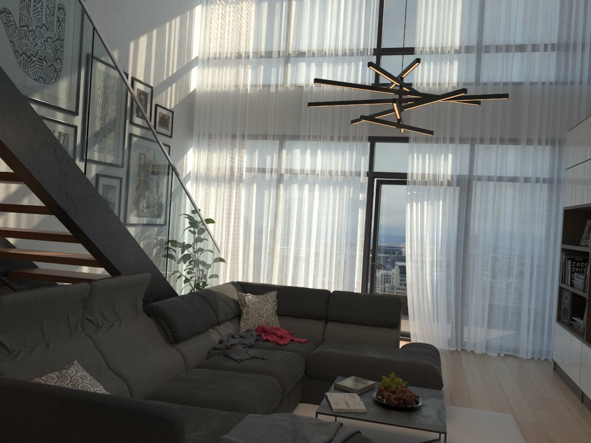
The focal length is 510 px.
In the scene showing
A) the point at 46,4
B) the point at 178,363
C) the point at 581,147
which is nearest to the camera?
the point at 46,4

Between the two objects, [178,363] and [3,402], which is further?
[178,363]

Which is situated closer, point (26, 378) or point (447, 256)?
point (26, 378)

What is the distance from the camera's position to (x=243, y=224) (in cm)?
654

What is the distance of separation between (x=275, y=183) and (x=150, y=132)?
9.37ft

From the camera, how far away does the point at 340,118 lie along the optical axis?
6.36 m

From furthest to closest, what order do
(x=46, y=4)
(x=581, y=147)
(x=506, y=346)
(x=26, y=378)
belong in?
1. (x=506, y=346)
2. (x=581, y=147)
3. (x=46, y=4)
4. (x=26, y=378)

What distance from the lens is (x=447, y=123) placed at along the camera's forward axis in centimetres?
589

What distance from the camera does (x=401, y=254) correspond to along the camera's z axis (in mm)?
6461

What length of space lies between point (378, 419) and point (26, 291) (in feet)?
6.29

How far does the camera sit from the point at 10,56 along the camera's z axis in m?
2.47

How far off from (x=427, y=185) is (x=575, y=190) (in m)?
1.61

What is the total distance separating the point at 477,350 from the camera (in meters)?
5.78

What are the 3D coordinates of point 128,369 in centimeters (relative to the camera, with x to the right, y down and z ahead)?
(-95, 84, 291)

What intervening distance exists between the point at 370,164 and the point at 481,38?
6.25ft

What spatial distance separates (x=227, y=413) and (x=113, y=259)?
132cm

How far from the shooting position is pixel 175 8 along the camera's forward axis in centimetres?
625

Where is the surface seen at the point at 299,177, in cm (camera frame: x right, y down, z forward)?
(5, -55, 637)

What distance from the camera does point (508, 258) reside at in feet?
19.1

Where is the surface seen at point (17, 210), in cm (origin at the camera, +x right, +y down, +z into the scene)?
(-166, -6, 306)

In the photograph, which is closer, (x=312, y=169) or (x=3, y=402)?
(x=3, y=402)

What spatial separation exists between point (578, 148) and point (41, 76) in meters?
4.54

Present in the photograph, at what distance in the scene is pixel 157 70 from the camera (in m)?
5.94
